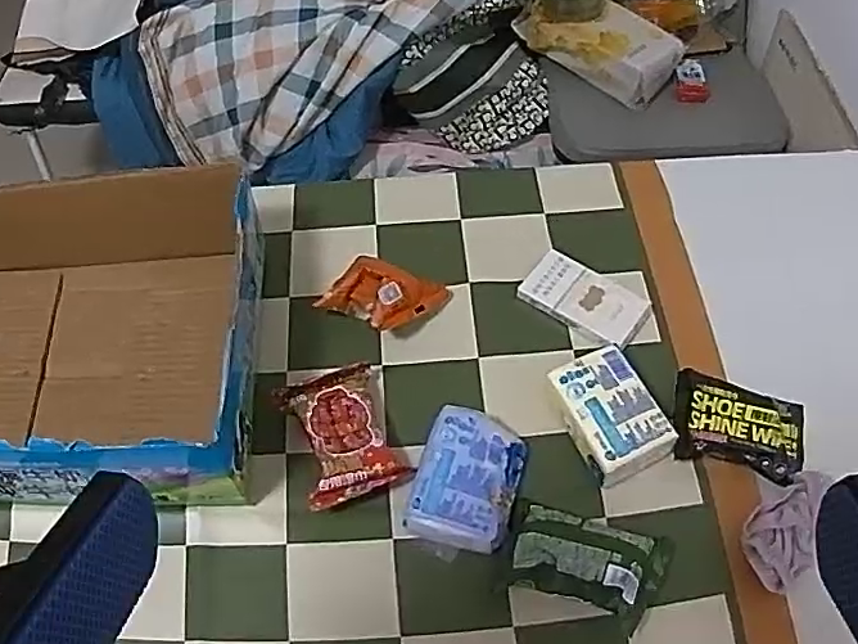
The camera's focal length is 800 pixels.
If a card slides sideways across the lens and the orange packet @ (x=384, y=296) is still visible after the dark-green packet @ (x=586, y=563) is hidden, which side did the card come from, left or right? Right.
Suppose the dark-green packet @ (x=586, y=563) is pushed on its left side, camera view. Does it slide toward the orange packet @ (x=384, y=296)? No.
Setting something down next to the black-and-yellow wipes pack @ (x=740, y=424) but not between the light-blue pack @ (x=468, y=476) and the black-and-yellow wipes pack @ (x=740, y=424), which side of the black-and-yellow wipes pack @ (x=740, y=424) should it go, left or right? Right.
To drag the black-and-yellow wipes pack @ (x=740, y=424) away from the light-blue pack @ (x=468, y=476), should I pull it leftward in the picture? No.
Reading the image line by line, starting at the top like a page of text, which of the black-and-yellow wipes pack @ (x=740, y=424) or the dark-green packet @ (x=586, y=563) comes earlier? The black-and-yellow wipes pack.
